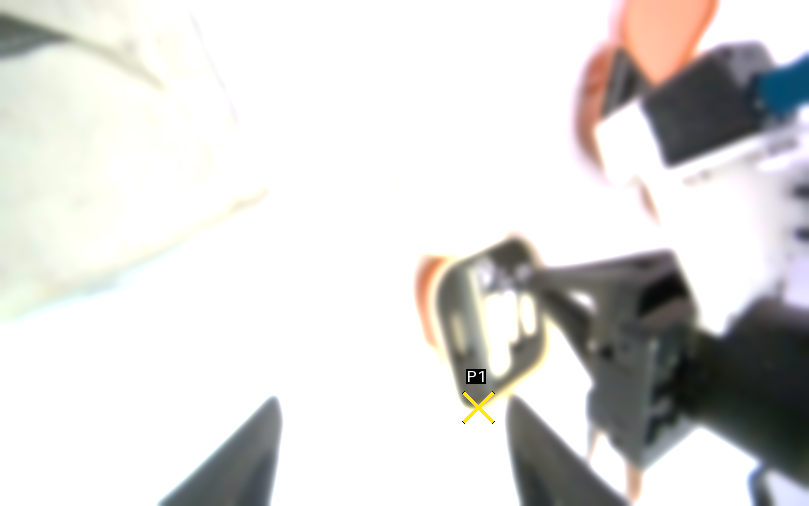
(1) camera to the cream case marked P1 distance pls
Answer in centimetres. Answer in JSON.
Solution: {"estimate_cm": 20.5}
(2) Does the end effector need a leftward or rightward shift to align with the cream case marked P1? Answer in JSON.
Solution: {"estimate": "right"}
